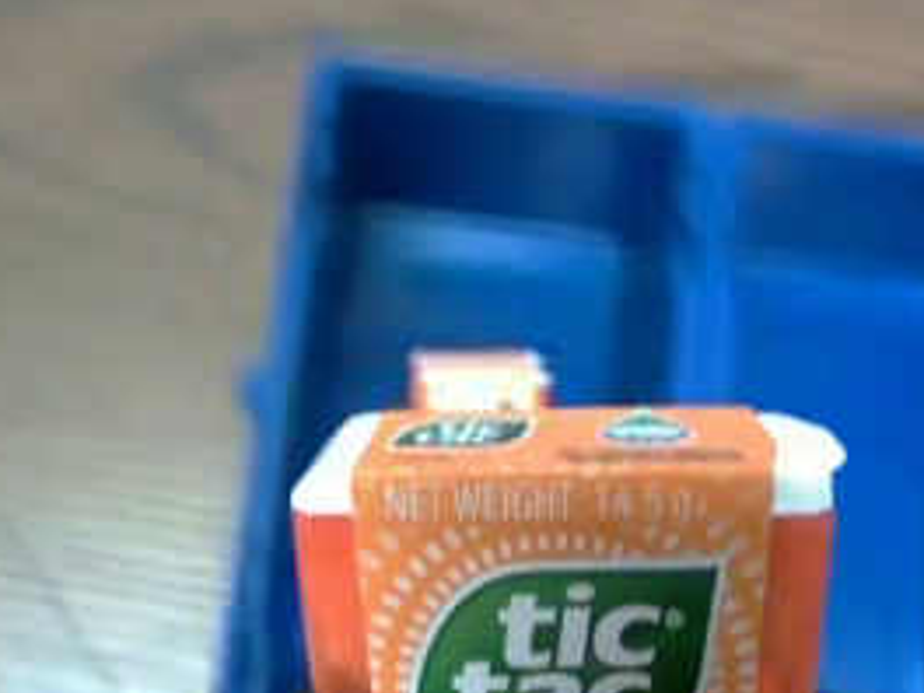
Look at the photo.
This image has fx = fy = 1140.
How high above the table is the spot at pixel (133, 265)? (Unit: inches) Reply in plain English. It's 0.0 in up.
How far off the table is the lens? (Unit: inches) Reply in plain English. It's 12.9 in up.
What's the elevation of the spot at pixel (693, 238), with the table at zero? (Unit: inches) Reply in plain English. Its height is 3.3 in.
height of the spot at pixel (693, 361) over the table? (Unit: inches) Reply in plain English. Its height is 3.4 in.
